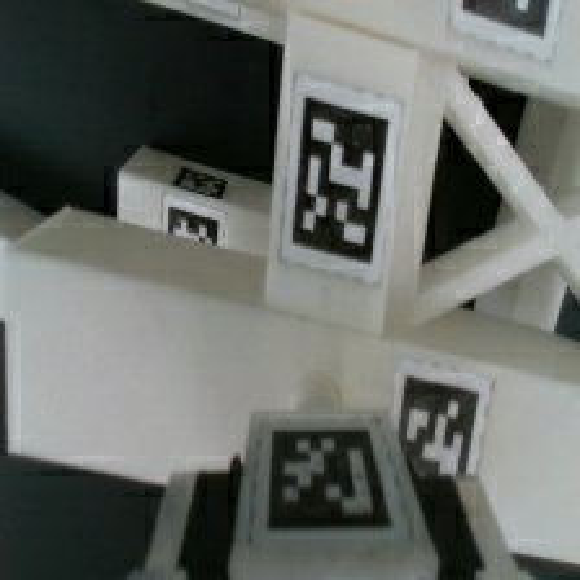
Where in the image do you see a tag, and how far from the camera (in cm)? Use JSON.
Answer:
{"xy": [345, 177], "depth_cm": 9.6}

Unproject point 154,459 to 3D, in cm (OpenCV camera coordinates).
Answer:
(-3.5, 2.4, 10.2)

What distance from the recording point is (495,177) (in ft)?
0.340

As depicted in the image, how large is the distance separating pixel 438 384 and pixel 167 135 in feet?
0.457

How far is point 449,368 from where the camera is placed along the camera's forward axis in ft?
0.337

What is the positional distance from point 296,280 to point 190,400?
0.101 feet

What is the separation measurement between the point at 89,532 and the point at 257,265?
0.165m

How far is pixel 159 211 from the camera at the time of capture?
164mm

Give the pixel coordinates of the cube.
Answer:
[324,485]

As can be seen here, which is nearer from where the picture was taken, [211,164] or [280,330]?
[280,330]

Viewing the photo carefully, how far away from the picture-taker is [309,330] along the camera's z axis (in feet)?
0.329

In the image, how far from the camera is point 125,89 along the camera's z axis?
0.186 metres

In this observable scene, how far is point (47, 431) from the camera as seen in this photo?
99mm

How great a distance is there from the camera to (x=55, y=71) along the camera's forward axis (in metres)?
0.183

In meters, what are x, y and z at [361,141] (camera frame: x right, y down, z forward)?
(0.016, -0.019, 0.095)

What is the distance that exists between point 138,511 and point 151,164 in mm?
111

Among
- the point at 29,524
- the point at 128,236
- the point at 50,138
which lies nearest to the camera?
the point at 128,236

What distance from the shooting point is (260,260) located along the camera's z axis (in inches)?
4.75
